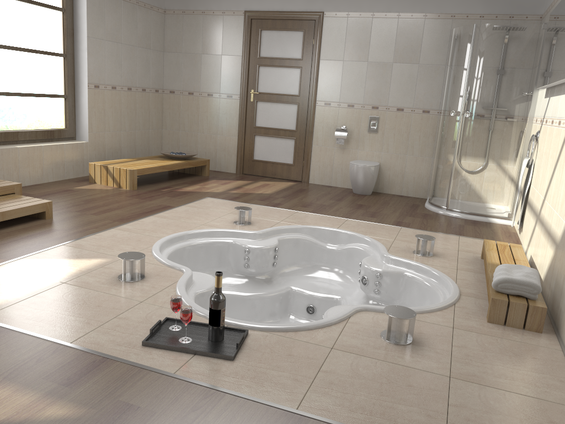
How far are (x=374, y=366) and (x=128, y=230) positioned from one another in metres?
2.34

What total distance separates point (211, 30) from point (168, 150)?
1.73m

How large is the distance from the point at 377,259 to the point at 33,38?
4.16 meters

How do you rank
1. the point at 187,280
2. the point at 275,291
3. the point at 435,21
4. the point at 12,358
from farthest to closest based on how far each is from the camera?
the point at 435,21 > the point at 275,291 > the point at 187,280 > the point at 12,358

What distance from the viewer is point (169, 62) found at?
6.87m

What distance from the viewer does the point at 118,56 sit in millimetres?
6005

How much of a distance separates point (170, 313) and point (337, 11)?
4.77 m

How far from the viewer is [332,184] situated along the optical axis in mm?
6375

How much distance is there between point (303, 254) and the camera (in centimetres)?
415

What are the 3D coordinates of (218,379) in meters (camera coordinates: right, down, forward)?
(-0.25, 0.64, 1.87)

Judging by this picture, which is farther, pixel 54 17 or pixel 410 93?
pixel 410 93

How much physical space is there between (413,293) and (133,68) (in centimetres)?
474

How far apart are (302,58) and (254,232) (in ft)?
10.5

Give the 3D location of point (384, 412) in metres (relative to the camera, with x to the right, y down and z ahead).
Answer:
(0.36, 0.71, 1.74)

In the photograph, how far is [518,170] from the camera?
15.7 ft

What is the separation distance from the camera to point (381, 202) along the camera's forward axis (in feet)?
18.2

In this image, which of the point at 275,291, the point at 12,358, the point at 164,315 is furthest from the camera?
the point at 275,291

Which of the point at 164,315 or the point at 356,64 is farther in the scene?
the point at 356,64

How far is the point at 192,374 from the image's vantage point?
189 centimetres

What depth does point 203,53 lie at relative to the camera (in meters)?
6.66

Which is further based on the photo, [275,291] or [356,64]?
[356,64]

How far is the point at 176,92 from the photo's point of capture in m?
6.91

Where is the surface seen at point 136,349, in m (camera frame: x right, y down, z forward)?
(-0.61, 0.57, 2.03)
